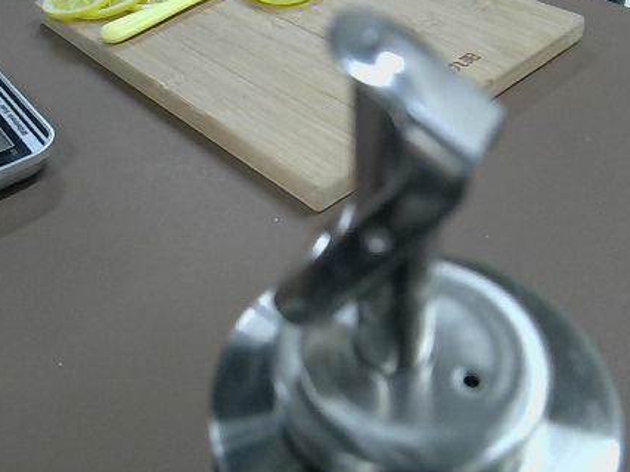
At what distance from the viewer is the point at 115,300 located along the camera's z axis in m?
0.318

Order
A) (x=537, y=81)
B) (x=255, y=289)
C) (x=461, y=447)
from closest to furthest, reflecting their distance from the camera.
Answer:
1. (x=461, y=447)
2. (x=255, y=289)
3. (x=537, y=81)

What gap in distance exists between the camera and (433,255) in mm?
108

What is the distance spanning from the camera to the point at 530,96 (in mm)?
419

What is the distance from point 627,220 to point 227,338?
20.1cm

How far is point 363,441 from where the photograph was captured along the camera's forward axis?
0.389 feet

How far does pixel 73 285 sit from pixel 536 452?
10.10 inches

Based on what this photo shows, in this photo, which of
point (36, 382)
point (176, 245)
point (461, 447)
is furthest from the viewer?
point (176, 245)

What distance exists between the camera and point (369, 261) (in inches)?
4.07

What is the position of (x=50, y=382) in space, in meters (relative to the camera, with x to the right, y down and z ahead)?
(-0.113, 0.063, 0.285)

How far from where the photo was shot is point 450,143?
8.7cm

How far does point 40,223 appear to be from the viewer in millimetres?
360

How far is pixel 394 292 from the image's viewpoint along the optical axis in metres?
0.113

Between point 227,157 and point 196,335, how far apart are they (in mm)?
130

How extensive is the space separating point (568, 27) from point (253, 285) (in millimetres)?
275

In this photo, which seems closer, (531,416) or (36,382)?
(531,416)

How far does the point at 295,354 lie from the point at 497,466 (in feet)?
0.134

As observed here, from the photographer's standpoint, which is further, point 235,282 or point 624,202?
point 624,202

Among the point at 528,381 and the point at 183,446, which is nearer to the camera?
the point at 528,381

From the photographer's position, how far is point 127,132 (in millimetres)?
417

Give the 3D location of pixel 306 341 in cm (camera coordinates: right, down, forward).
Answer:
(-0.2, 2.0, 13.2)

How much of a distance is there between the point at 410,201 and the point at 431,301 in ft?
0.104

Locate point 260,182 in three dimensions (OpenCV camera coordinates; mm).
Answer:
(-30, -30, 376)
